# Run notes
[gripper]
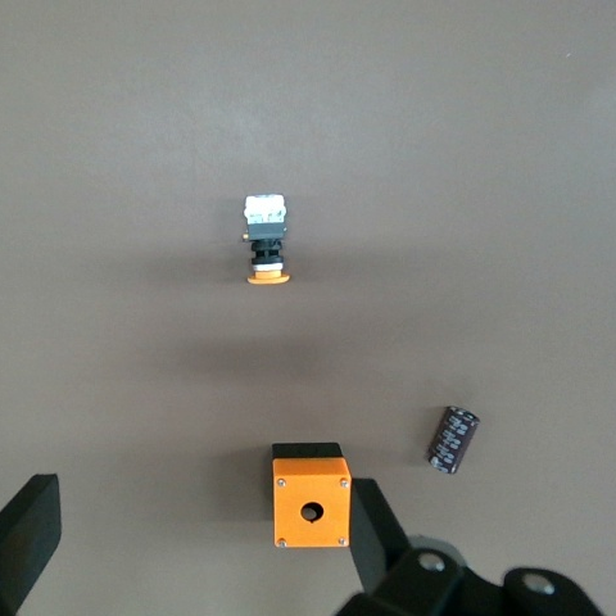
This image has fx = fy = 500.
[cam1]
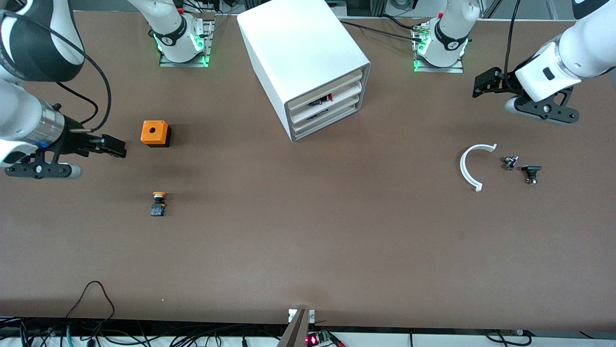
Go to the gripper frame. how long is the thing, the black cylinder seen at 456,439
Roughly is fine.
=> 0.07 meters
